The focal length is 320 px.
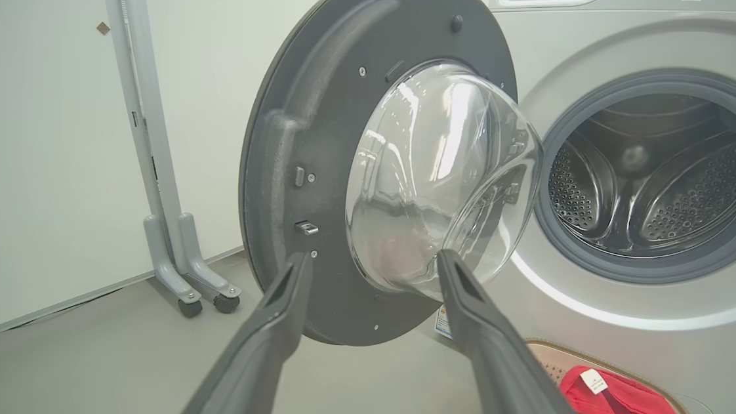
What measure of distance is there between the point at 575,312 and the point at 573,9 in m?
0.517

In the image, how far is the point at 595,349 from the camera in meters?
0.576

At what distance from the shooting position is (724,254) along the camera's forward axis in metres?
0.453

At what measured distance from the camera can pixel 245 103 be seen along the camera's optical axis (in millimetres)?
952

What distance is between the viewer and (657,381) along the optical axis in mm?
526

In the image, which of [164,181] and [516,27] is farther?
[164,181]

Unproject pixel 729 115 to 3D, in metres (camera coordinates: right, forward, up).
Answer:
(0.485, 0.402, 0.125)

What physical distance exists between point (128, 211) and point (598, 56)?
102.8 centimetres

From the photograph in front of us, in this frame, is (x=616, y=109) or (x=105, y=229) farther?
(x=105, y=229)

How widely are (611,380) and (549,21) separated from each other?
0.566 meters

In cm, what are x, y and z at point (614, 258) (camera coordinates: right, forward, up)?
(43.6, 54.3, -9.0)

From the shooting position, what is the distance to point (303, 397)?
0.563 metres

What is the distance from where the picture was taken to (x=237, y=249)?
104.2 centimetres

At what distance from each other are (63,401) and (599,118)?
100.6 centimetres

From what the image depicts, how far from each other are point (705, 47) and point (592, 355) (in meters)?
0.525

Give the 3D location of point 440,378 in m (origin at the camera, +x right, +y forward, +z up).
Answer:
(0.155, 0.649, -0.363)

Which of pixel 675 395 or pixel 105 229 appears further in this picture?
pixel 105 229

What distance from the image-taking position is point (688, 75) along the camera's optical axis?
0.410 metres

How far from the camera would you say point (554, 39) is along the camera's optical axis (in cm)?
49.5

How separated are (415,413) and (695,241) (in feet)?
1.816

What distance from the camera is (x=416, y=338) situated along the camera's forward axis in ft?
2.432
